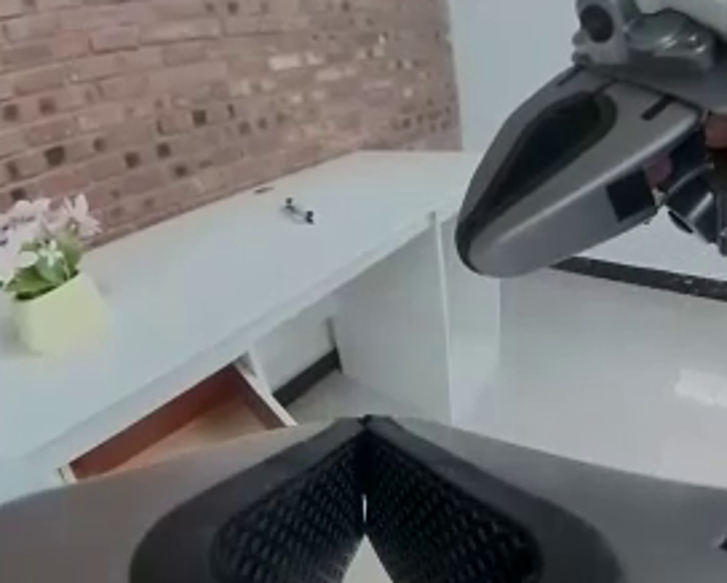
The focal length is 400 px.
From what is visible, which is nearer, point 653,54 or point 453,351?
point 653,54

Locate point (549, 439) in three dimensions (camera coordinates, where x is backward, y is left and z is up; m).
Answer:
(-1.130, -0.537, -0.449)

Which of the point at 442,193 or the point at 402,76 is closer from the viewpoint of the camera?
the point at 442,193

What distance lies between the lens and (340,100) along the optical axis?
1.333 m

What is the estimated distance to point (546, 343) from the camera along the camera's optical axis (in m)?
1.501

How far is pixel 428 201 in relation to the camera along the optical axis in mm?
840

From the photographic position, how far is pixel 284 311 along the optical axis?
0.574m

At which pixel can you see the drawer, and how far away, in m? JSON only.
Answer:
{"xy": [180, 423], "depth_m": 0.653}

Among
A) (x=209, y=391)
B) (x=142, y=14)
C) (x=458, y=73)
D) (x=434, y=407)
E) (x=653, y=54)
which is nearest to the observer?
(x=653, y=54)

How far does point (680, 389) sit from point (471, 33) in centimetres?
171.9

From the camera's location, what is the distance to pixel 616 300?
5.393 ft

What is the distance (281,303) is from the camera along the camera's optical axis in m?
0.560

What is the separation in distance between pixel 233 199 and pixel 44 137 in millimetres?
513

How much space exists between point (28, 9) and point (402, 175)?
1.022 m

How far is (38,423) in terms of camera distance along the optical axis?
14.85 inches

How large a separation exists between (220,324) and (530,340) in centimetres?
132.3

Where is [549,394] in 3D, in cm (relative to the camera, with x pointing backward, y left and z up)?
(-128.1, -60.6, -35.4)

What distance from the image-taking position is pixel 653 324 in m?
1.453
